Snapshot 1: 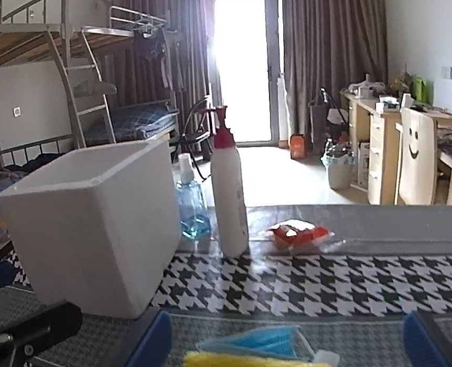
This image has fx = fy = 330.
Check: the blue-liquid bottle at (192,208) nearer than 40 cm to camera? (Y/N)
N
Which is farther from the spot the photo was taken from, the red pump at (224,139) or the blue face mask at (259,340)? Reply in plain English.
Between the red pump at (224,139) and the blue face mask at (259,340), the greater distance from the camera belongs to the red pump.
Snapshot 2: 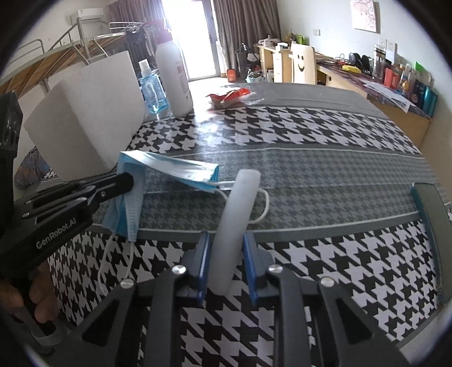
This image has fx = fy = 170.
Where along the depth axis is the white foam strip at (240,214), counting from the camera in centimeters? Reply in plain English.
The camera sees the white foam strip at (240,214) at a depth of 13.1 cm.
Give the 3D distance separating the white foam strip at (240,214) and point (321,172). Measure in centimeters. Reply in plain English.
The straight-line distance between the white foam strip at (240,214) and point (321,172) is 10.4 cm.
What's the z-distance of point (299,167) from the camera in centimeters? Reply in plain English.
The picture puts point (299,167) at a depth of 17.2 cm.
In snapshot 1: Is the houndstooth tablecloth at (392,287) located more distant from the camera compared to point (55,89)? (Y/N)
N
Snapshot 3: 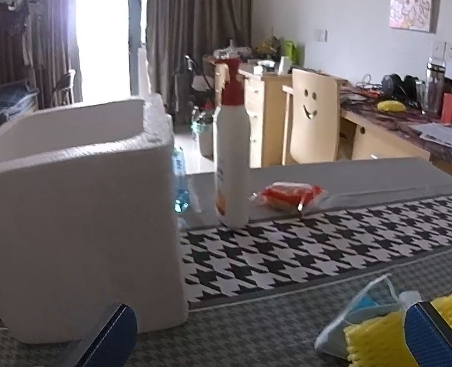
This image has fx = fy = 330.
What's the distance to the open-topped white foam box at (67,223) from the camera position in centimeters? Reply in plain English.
The distance from the camera to the open-topped white foam box at (67,223) is 19.1 cm.
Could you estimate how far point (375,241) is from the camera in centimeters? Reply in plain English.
The depth at point (375,241) is 36.2 cm.
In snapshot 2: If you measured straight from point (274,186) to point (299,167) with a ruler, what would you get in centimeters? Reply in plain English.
The direct distance between point (274,186) and point (299,167) works out to 4.0 cm.
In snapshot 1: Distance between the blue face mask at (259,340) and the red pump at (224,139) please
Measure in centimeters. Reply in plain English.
The 3D distance between the blue face mask at (259,340) and the red pump at (224,139) comes to 24.5 cm.
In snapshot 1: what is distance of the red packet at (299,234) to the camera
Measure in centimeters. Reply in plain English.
In camera coordinates, the red packet at (299,234) has a depth of 42.3 cm.
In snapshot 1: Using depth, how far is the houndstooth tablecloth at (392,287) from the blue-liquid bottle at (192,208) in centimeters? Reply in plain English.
In the real scene, the houndstooth tablecloth at (392,287) and the blue-liquid bottle at (192,208) are separated by 30.8 cm, point to point.
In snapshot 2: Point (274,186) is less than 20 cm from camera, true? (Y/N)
Y
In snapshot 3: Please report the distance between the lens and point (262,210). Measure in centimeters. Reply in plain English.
Along the camera's viewing axis, point (262,210) is 43.2 cm out.
